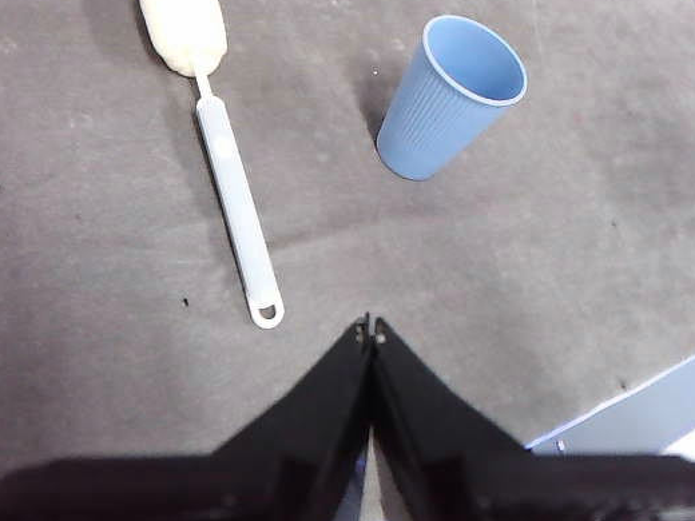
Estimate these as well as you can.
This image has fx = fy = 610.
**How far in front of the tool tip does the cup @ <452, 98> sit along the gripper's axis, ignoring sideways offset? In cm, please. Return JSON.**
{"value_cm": 28.3}

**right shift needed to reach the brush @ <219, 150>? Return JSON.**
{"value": false}

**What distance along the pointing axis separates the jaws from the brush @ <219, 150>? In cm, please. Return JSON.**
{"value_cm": 27.1}

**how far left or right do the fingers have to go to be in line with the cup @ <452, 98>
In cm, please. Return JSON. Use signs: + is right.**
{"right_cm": 5.4}

